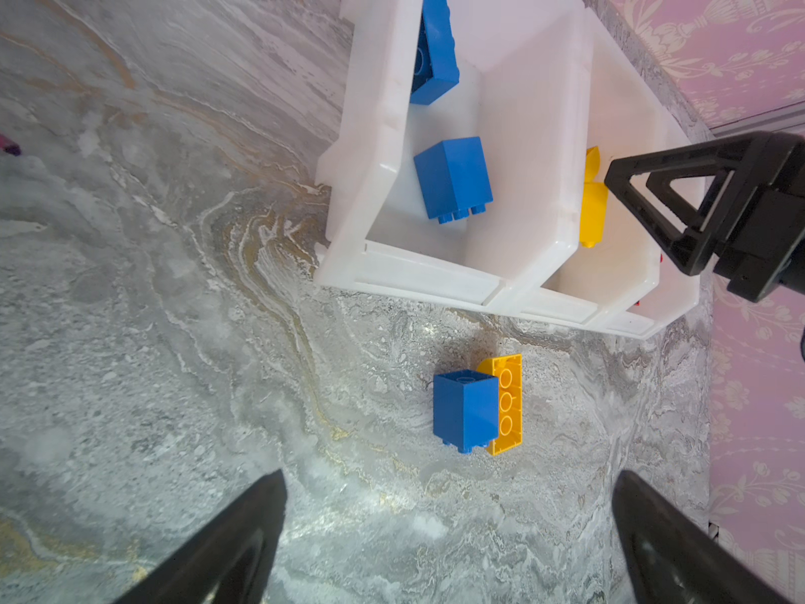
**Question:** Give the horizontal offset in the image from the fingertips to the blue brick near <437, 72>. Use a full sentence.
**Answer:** To line the gripper up with the blue brick near <437, 72>, it needs to move 0.6 centimeters left.

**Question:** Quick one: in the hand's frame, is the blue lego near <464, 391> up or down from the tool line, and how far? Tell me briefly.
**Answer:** It's 5.5 centimeters down.

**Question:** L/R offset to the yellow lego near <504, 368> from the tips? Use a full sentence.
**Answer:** Lining my fingers up with the yellow lego near <504, 368> takes a sideways move of 4.1 centimeters right.

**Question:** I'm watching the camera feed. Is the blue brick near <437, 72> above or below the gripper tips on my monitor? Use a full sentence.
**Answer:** The blue brick near <437, 72> appears above the gripper tips in the shot.

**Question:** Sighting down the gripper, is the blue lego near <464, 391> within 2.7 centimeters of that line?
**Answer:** no

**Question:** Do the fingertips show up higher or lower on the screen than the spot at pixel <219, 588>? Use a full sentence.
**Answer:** The fingertips are higher in the 2D image.

